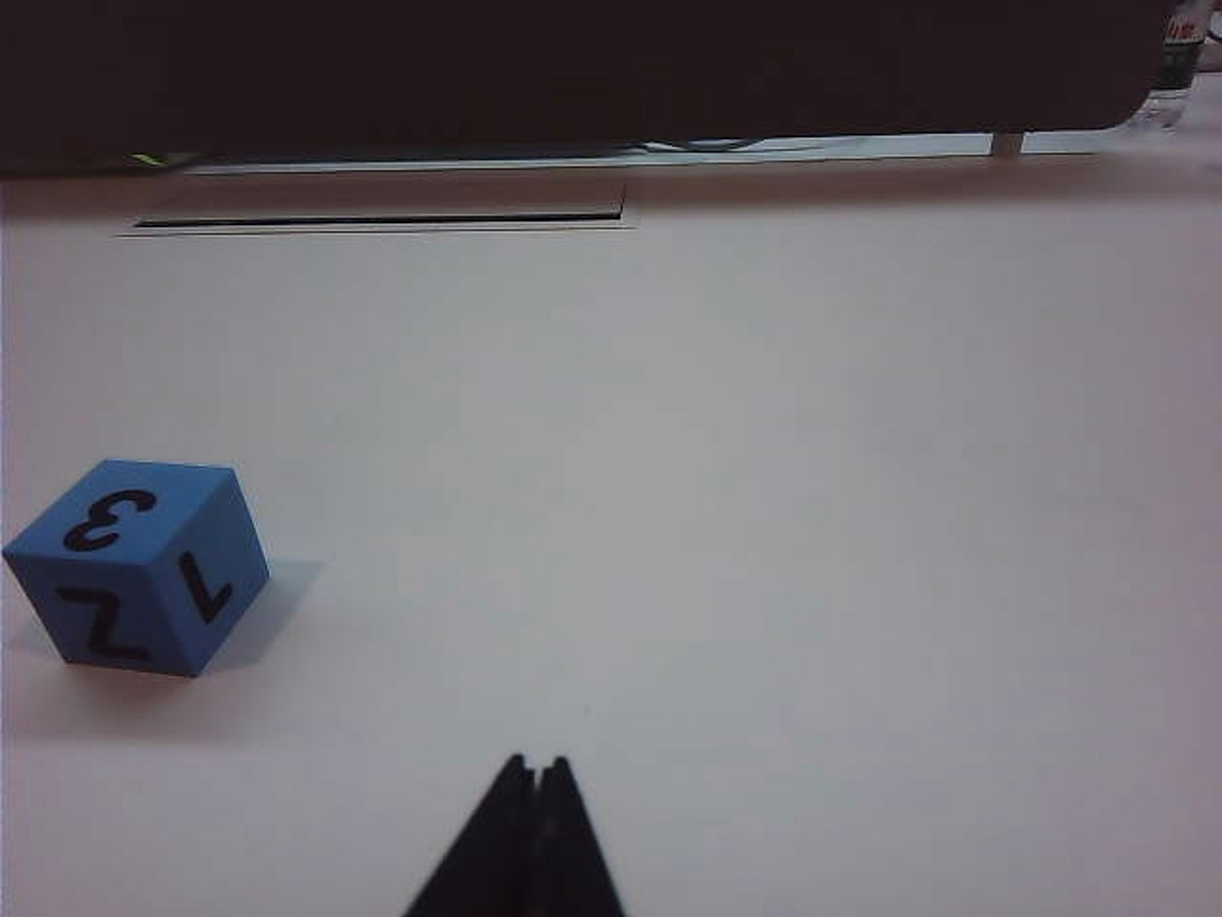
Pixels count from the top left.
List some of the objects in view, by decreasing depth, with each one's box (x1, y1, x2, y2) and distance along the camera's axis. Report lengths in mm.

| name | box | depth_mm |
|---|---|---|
| clear plastic bottle | [1130, 0, 1214, 130] | 753 |
| blue numbered cube | [4, 460, 269, 676] | 254 |

